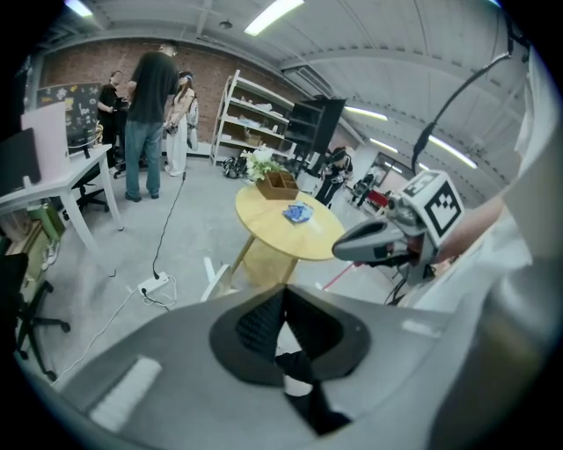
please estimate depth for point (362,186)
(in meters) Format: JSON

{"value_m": 3.95}

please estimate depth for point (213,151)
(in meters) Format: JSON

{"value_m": 2.69}

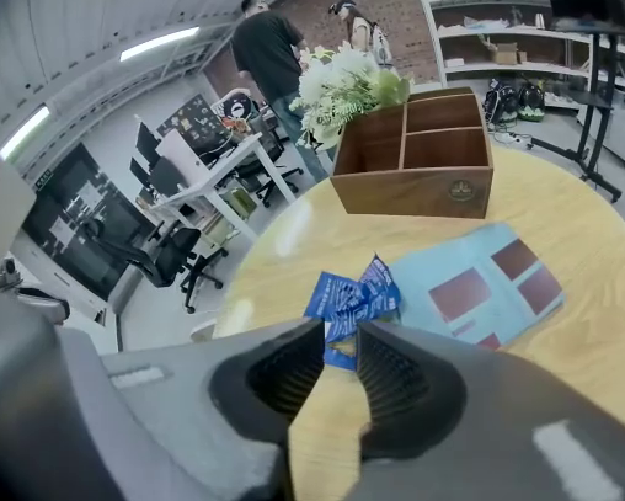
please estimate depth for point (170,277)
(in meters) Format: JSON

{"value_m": 1.34}

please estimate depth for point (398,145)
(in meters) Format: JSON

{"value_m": 0.24}

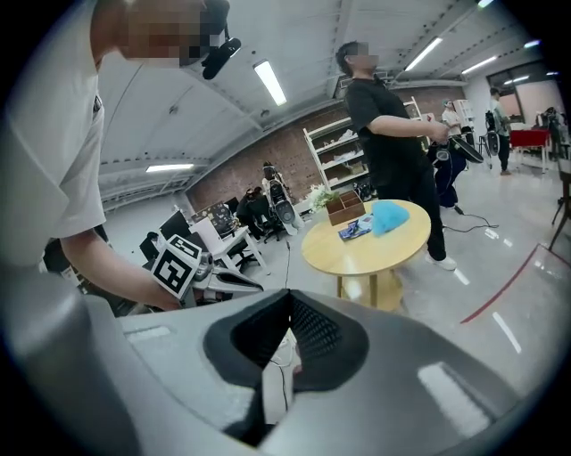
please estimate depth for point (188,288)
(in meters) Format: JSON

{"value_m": 0.17}

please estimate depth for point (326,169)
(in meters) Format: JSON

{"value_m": 3.19}

